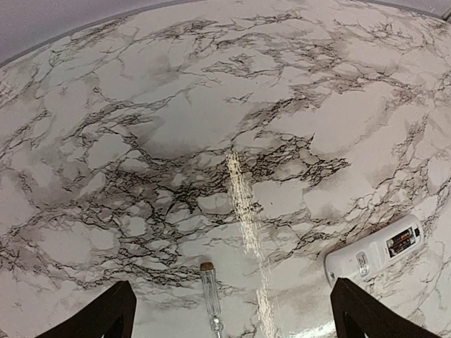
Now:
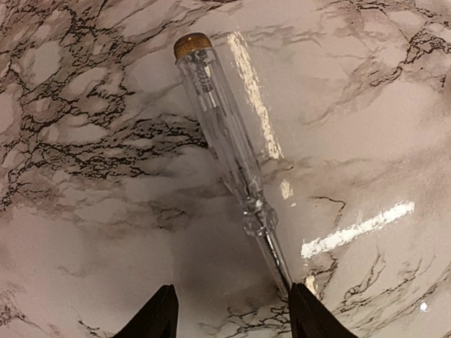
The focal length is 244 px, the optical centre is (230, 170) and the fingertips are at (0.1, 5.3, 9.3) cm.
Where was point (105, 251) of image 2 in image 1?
[156, 314]
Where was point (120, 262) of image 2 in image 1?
[162, 319]
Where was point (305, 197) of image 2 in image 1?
[242, 302]
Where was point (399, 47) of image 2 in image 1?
[293, 242]
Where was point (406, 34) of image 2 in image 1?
[299, 235]
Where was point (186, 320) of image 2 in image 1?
out of view
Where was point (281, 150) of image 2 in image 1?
[234, 284]
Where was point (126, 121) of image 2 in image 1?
[177, 265]
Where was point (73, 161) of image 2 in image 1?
[149, 275]
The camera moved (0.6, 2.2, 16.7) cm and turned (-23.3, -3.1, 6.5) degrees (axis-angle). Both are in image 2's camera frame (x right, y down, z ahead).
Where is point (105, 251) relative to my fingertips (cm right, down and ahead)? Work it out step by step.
Same point in image 1: (156, 314)
Lens distortion: large, but it mostly cancels out here
With the camera's turn undone = (156, 314) rotated by (23.3, 3.1, -6.5) degrees = (188, 206)
Shift in x = 188 - 105 = 83 px
Pixels from centre = 188 - 230 = -42 px
Depth = (focal length × move right - pixels from centre × move ahead) / shift = (244 × 0.6 - (-42) × 16.7) / 83 = (146.4 - (-701.4)) / 83 = 847.8 / 83 = 10.2 cm
Right of the camera ≈ -6.0 cm
Down from the camera ≈ 3.9 cm
Offset = (right, down, depth) - fingertips = (-6.0, 3.9, 10.2) - (0.1, 5.3, 9.3) = (-6.1, -1.4, 0.9) cm
Would closing now pinch that exact spot? no
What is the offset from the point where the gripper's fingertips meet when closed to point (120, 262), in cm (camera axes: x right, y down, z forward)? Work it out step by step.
Same point in image 1: (162, 319)
Lens distortion: large, but it mostly cancels out here
With the camera's turn undone = (162, 319) rotated by (23.3, 3.1, -6.5) degrees = (194, 209)
Shift in x = 194 - 120 = 74 px
Pixels from centre = 194 - 230 = -36 px
Depth = (focal length × move right - pixels from centre × move ahead) / shift = (244 × 0.6 - (-36) × 16.7) / 74 = (146.4 - (-601.2)) / 74 = 747.6 / 74 = 10.1 cm
Right of the camera ≈ -5.2 cm
Down from the camera ≈ 4.3 cm
Offset = (right, down, depth) - fingertips = (-5.2, 4.3, 10.1) - (0.1, 5.3, 9.3) = (-5.3, -1.0, 0.8) cm
Would closing now pinch that exact spot? no
